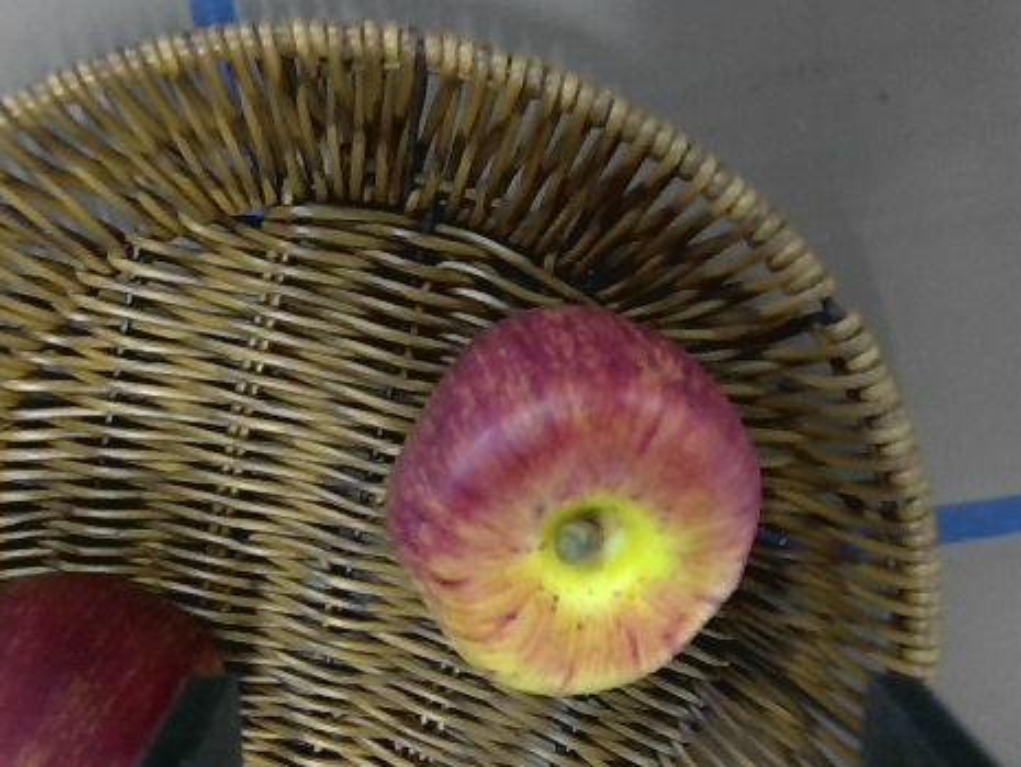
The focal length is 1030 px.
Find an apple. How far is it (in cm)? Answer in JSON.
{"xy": [574, 499], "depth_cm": 17.6}
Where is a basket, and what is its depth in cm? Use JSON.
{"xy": [139, 335], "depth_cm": 23.2}
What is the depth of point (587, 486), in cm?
17.5
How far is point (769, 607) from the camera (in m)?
0.235
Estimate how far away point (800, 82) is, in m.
0.214
